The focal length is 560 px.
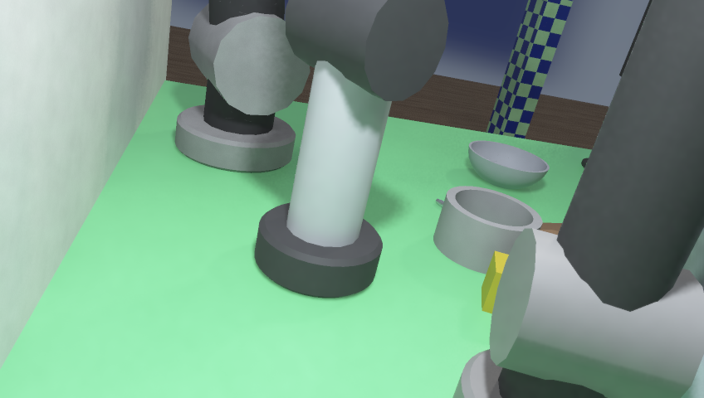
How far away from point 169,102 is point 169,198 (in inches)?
11.65

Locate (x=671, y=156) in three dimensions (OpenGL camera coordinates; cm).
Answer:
(13.3, 1.8, -23.4)

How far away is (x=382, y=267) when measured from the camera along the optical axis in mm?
488

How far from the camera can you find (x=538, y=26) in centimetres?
224.0

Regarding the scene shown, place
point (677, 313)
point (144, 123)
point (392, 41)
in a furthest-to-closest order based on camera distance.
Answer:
point (144, 123), point (392, 41), point (677, 313)

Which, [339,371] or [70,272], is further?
[70,272]

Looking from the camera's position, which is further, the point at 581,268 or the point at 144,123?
the point at 144,123

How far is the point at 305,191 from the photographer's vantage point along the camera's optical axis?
1.367 feet

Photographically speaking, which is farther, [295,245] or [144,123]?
[144,123]

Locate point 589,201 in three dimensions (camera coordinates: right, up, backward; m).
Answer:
(0.111, -0.001, -0.262)

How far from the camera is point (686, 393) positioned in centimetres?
29.9

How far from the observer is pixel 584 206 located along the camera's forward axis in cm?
26.4

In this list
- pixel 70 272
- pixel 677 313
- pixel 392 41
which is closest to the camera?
pixel 677 313

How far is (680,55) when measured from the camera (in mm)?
225

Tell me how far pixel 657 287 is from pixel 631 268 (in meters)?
0.017

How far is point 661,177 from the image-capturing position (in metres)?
0.238

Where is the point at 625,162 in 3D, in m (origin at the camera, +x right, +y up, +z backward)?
(0.120, 0.016, -0.246)

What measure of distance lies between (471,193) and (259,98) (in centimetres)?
24.0

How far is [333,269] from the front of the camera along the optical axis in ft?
1.354

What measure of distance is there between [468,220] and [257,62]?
10.31 inches

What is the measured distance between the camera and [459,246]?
517 mm

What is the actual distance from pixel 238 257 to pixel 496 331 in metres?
0.225

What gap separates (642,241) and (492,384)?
0.125 meters
